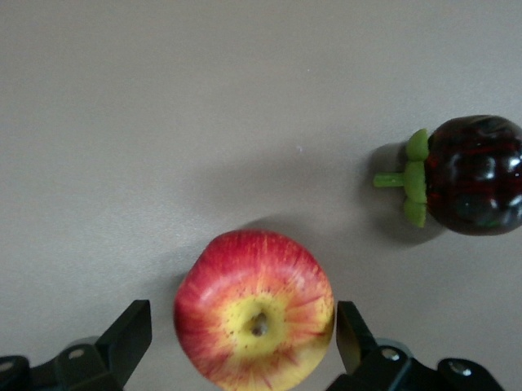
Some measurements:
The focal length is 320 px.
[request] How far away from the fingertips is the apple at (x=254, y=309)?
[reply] 3.8 centimetres away.
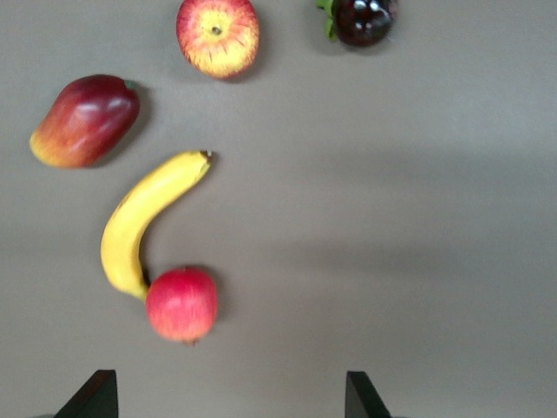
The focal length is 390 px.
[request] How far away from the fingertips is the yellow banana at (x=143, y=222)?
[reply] 28.0 centimetres away.
